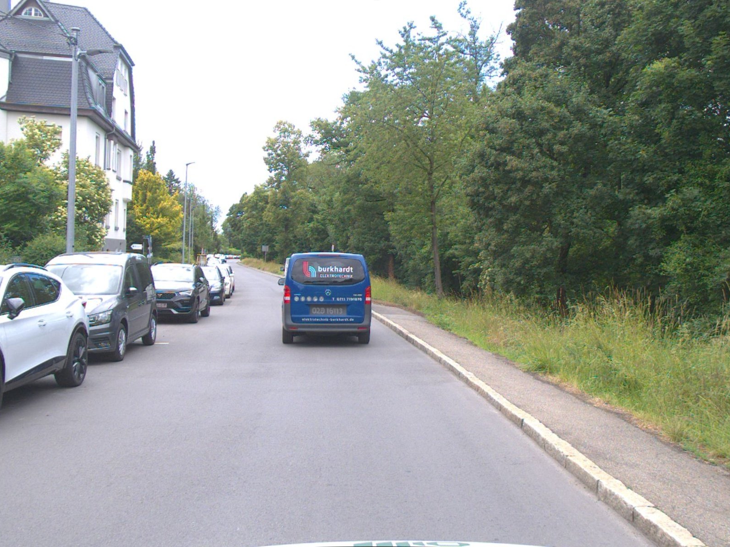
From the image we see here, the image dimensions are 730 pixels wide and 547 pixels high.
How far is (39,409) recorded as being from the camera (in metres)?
6.49

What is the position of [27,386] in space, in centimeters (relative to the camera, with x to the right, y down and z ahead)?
(-345, 110, 759)

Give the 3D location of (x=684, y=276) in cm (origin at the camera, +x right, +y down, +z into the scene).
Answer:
(749, 6, 1717)

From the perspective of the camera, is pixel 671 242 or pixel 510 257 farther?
pixel 510 257

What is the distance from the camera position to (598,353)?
407 inches

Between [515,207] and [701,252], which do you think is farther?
[515,207]

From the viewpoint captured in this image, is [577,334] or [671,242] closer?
[577,334]

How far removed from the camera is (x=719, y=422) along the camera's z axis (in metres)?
6.54

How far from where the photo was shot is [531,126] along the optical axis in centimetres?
2061

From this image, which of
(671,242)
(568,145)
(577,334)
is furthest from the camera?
(568,145)

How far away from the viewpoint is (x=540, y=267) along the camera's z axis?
68.6ft

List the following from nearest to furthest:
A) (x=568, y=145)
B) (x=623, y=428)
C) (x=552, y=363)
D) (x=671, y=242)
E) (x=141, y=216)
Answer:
1. (x=623, y=428)
2. (x=552, y=363)
3. (x=671, y=242)
4. (x=568, y=145)
5. (x=141, y=216)

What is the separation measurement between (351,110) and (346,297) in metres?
21.6

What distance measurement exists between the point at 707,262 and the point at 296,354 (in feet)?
34.4

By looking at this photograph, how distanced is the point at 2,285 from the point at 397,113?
3216cm

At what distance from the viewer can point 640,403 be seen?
787cm

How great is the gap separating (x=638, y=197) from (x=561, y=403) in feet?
43.0

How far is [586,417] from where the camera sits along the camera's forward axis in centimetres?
672

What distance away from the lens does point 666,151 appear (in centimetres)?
1871

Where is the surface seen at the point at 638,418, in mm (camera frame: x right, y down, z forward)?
(2666, 1342, 7147)

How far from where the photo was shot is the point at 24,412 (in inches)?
247

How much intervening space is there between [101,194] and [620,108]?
82.7ft

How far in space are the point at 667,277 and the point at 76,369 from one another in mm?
16005
